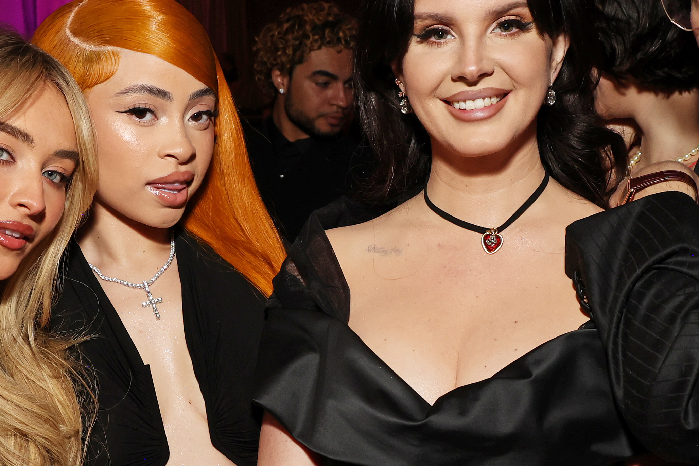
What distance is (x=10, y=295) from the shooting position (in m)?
1.91

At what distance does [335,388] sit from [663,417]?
0.54m

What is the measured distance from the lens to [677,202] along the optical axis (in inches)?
58.4

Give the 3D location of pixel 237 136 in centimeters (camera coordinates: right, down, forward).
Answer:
(-25, -21, 228)

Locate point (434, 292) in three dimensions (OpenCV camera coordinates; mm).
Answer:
(148, 103, 1762)

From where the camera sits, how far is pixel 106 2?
6.94ft

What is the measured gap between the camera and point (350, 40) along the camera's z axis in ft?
14.7

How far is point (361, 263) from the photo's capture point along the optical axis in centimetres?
185

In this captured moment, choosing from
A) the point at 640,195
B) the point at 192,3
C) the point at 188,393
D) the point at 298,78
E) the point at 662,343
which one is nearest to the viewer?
the point at 662,343

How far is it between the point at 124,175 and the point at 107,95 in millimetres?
161

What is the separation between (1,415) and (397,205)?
31.8 inches

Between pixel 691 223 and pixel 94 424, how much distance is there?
1.14 m

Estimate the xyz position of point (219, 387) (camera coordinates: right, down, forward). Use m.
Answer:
(-0.26, 0.31, 2.04)

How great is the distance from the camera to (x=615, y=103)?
2.32 m

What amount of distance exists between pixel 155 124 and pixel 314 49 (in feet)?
8.18

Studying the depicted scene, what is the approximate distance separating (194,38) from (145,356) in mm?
650

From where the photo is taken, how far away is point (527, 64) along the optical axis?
1.70 meters

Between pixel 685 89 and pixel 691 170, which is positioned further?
pixel 685 89

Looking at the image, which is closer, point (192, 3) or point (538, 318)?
point (538, 318)

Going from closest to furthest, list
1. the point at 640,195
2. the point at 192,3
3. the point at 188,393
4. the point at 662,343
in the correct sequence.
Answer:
the point at 662,343, the point at 640,195, the point at 188,393, the point at 192,3

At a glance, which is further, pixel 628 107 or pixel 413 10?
pixel 628 107

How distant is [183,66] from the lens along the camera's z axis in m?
2.07

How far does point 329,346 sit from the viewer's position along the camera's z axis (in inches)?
66.3
